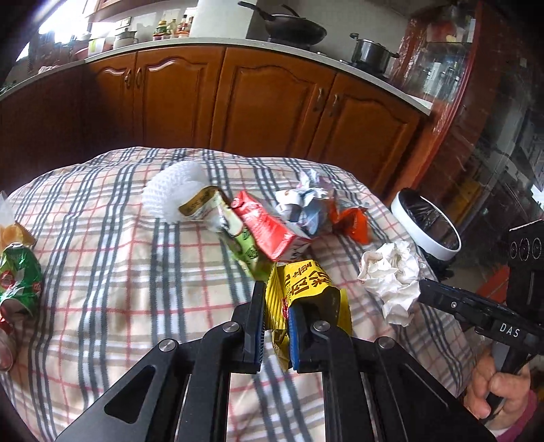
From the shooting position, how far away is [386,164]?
0.91 metres

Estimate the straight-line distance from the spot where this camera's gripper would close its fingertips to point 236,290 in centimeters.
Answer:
8.9

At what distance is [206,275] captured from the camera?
8.29 inches

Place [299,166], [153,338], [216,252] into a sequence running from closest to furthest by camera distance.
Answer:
1. [153,338]
2. [216,252]
3. [299,166]

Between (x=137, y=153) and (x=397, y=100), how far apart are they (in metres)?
1.00

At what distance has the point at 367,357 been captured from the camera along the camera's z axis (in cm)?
6.1

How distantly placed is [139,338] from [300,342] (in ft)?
0.53

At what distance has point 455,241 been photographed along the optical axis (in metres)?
0.37

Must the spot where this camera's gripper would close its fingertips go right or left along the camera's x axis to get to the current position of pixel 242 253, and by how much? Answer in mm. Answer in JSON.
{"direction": "left", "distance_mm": 33}

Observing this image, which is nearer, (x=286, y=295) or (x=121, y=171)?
(x=286, y=295)

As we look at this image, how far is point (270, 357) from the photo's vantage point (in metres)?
0.17

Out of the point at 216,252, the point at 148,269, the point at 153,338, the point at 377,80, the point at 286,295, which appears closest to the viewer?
the point at 286,295

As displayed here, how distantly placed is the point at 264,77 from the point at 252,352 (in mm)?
921

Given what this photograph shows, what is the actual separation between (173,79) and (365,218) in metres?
0.97

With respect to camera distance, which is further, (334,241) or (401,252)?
(334,241)

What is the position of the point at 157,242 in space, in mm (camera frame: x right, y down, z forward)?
(-136, 10, 221)

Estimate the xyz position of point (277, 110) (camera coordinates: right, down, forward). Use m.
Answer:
(0.009, -0.518, 0.794)

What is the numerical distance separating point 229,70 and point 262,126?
0.985 ft

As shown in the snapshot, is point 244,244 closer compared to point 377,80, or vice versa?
point 244,244

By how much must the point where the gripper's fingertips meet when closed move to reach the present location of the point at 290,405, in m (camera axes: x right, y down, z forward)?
(0.013, 0.108, 0.004)

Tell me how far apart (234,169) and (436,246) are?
0.41 meters

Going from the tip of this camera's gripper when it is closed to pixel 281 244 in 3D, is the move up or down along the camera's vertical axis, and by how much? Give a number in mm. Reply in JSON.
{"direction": "up", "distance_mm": 24}

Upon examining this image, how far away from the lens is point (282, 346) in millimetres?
87

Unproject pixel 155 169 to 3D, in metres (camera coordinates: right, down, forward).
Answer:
(-0.202, -0.107, 0.307)

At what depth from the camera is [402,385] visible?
4.3 cm

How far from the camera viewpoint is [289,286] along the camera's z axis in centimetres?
10.1

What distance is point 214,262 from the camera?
0.739 feet
